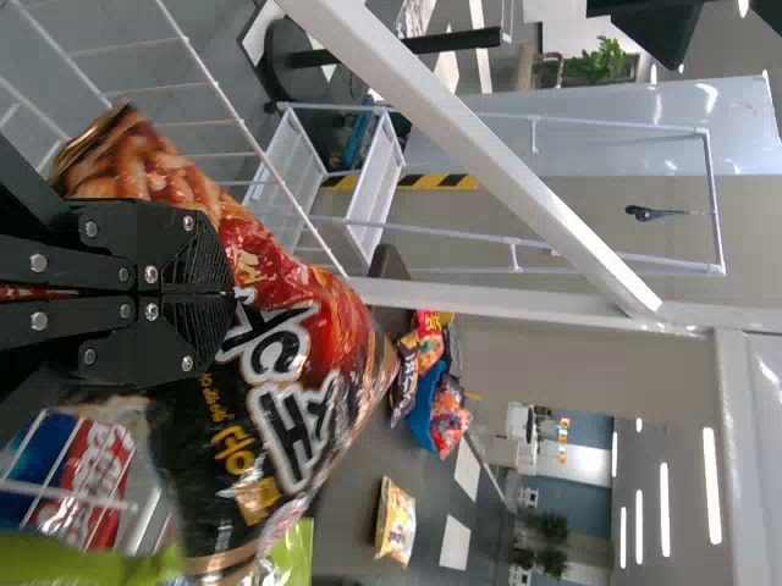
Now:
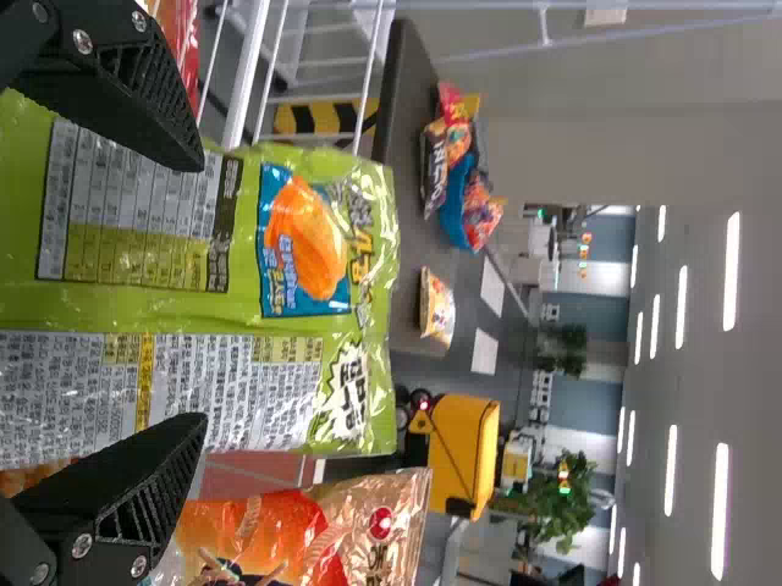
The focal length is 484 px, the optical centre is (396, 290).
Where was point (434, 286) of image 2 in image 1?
[394, 498]
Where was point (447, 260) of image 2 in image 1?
[413, 461]
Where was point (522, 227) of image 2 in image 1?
[499, 408]
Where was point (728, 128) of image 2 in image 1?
[685, 359]
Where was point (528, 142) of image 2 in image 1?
[500, 349]
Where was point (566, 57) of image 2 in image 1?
[535, 280]
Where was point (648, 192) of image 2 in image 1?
[616, 404]
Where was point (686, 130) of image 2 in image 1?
[646, 356]
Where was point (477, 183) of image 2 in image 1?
[447, 390]
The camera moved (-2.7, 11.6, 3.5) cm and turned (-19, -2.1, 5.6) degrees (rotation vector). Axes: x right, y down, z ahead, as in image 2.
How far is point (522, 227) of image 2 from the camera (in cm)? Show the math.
In image 1: (499, 408)
Lens distortion: small
Without the rotation = (499, 408) rotated by (19, 2.1, -5.6) degrees = (519, 234)
Disparity in y = 234 - 227 = 7 px, too small to triangulate
Estimated depth: about 595.9 cm
